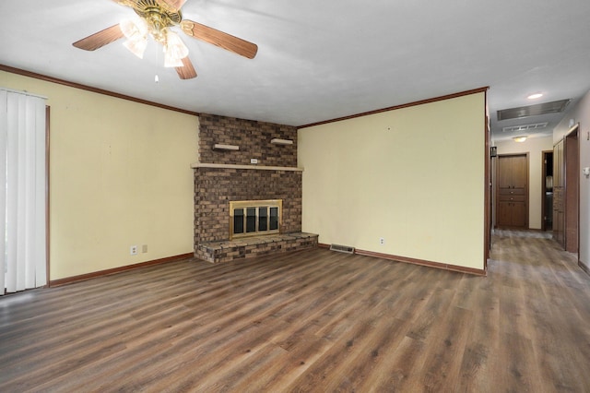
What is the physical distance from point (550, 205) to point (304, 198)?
6.92 meters

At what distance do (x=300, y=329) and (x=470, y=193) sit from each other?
3.05m

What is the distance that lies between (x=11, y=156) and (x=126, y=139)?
1230 mm

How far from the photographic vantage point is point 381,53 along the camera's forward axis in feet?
8.88

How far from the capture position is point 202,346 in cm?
204

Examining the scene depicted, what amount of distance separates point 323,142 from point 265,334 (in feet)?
13.2

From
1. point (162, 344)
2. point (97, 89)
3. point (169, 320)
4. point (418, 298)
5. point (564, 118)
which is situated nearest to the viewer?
point (162, 344)

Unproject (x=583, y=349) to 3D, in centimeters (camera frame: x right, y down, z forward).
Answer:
(211, 112, 200)

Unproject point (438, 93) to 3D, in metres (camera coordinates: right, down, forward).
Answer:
(2.01, -1.44, 3.82)

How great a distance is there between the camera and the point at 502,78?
3283 millimetres

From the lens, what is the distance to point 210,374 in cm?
174

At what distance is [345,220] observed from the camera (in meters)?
5.16

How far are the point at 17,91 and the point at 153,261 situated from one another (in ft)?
8.59

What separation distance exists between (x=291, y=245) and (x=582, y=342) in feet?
12.6

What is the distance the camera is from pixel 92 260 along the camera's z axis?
3.61 metres

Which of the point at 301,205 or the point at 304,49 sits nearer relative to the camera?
the point at 304,49

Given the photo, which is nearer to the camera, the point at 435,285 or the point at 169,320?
the point at 169,320

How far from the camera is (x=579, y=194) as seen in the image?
4152mm

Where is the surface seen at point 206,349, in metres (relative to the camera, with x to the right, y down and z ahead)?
(-0.65, 1.12, 2.01)

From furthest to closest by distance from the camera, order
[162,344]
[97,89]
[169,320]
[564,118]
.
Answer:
[564,118] → [97,89] → [169,320] → [162,344]

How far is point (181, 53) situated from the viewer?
2.16 metres

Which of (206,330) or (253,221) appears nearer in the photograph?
(206,330)

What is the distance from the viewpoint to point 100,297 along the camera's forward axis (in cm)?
296
